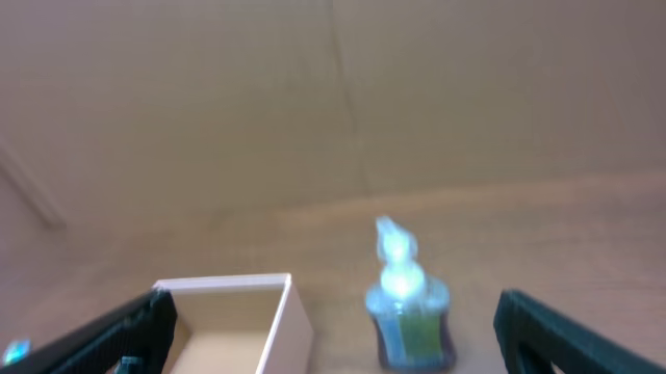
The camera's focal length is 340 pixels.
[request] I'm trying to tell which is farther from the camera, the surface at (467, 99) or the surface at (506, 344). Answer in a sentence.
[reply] From the camera's viewpoint, the farther of the surface at (467, 99) and the surface at (506, 344) is the surface at (467, 99).
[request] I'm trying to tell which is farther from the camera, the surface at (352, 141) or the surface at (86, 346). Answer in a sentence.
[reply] From the camera's viewpoint, the farther of the surface at (352, 141) and the surface at (86, 346) is the surface at (352, 141).
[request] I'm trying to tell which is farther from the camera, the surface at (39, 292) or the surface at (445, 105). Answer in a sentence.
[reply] From the camera's viewpoint, the farther of the surface at (39, 292) and the surface at (445, 105) is the surface at (39, 292).
